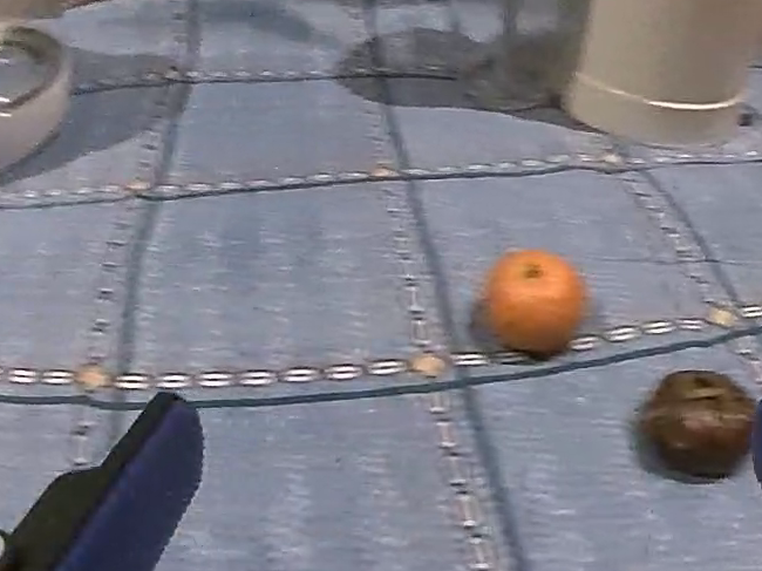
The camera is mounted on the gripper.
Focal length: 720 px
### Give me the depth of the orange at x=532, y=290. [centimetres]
I'd estimate 26.4 cm.

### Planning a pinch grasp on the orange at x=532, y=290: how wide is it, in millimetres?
Approximately 39 mm.

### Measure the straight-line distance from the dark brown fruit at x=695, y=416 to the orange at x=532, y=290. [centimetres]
Best guess: 7.6 cm.

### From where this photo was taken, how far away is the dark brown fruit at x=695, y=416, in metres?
Looks like 0.226 m.

